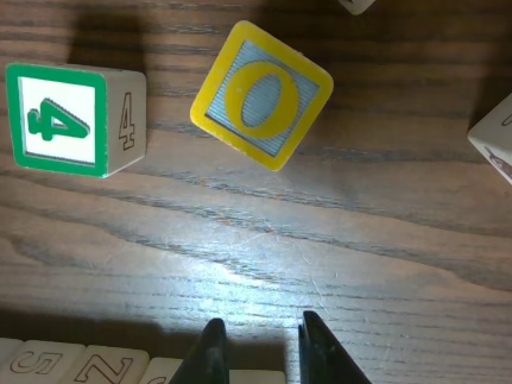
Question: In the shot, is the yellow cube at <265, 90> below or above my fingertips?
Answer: Above.

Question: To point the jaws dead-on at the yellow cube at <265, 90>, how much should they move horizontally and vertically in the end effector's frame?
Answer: 3 millimeters to the right, then 57 millimeters up.

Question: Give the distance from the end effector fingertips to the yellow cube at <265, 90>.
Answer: Approximately 65 millimeters.

